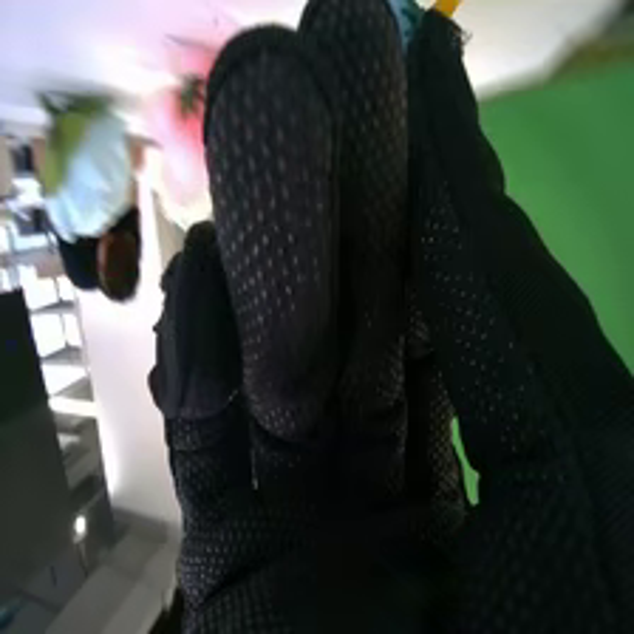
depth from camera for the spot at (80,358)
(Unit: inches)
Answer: 149in
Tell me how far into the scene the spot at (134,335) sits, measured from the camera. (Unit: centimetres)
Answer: 296cm
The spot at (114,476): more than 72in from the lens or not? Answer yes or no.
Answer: Yes
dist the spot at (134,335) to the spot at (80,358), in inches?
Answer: 55in
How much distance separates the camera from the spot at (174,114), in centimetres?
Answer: 13cm
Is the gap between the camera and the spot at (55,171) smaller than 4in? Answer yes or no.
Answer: No
